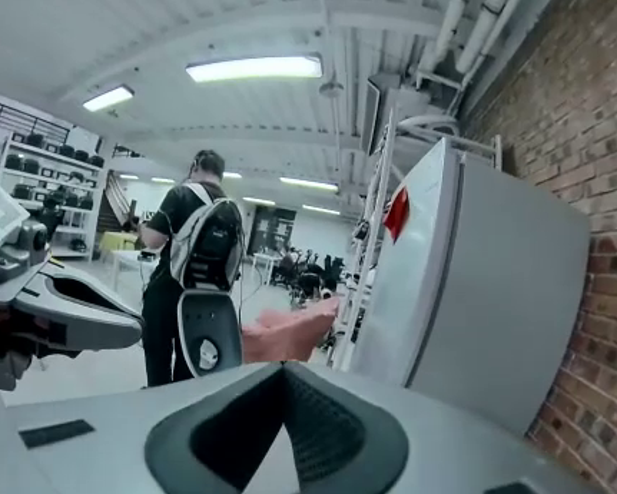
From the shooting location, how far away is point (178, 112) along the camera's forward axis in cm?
274.6

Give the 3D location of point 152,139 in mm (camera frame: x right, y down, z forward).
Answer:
(-2956, -2132, 3312)

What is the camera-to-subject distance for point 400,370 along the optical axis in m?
0.433

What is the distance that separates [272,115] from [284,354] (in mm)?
2941

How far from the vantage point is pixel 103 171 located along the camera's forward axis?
9.785ft

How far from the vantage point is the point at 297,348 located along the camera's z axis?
4.257 ft

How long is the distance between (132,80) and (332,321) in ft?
11.854

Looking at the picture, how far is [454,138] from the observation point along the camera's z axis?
3.109 feet

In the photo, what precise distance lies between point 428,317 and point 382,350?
181 mm

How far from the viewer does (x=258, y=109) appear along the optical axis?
2.634m

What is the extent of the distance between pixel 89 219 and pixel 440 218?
4.989m

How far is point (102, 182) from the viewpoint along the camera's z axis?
297.6cm

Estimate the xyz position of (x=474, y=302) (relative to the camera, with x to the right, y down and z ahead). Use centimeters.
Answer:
(37.4, 12.0, 42.0)

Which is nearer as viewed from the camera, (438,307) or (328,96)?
(438,307)

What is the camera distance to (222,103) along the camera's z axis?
2.546 metres

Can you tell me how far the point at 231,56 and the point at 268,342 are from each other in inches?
85.29

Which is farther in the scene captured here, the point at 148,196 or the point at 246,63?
the point at 148,196

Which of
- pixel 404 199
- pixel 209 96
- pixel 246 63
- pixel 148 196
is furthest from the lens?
pixel 148 196

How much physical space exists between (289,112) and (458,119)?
2.002m

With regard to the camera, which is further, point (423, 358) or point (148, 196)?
point (148, 196)

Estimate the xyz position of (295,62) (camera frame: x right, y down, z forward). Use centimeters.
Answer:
(-6.0, -134.2, 130.1)

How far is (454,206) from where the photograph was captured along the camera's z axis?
43.0cm

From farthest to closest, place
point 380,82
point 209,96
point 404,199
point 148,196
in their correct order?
1. point 148,196
2. point 209,96
3. point 380,82
4. point 404,199
